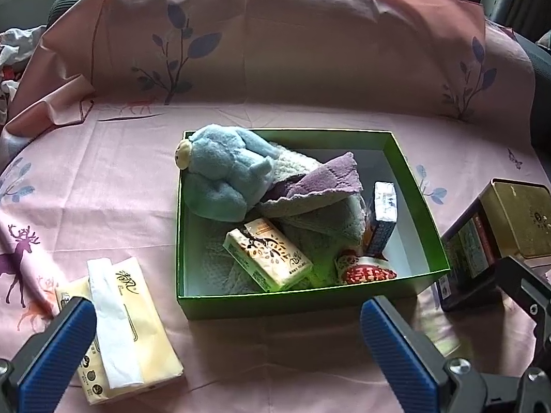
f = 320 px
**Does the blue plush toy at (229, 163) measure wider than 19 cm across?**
no

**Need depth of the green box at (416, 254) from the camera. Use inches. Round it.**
Roughly 13 in.

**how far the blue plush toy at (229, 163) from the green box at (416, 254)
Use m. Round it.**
They're about 0.24 m apart.

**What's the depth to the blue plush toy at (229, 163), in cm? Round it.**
About 31 cm.

